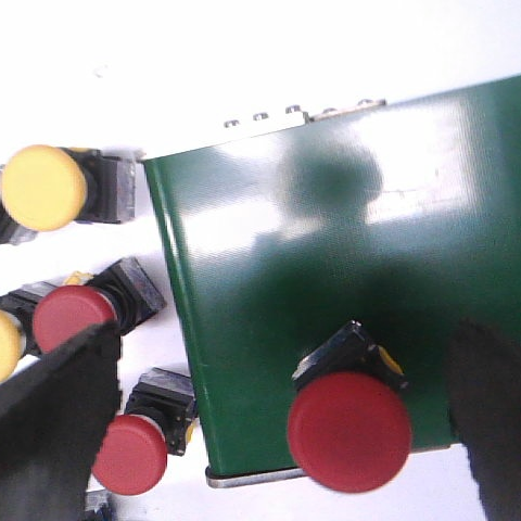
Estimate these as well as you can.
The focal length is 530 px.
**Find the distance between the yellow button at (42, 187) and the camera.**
23.5cm.

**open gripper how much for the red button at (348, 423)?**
3.7cm.

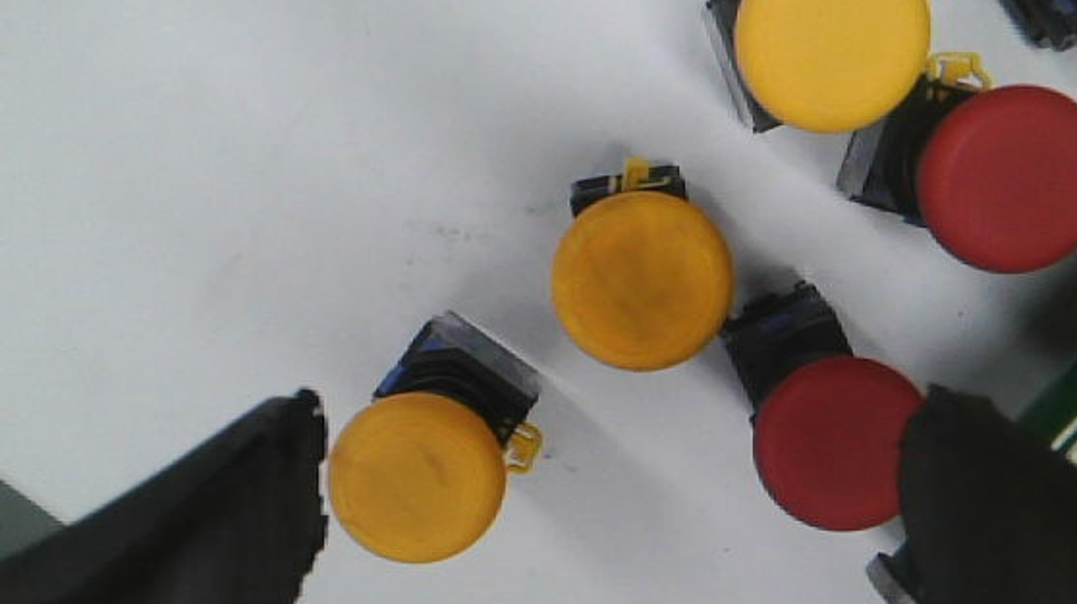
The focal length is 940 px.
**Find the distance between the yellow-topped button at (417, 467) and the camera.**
20.2cm.

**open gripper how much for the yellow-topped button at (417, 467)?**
3.7cm.

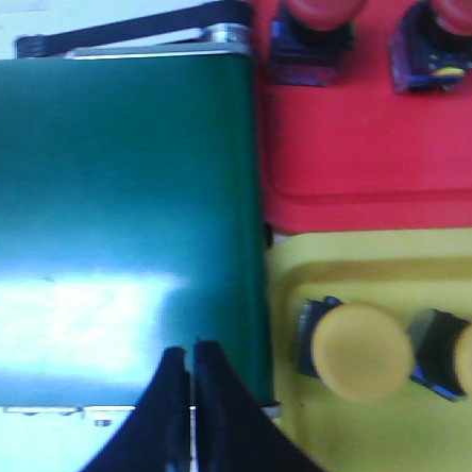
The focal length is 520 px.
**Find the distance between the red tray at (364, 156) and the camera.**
29.3cm.

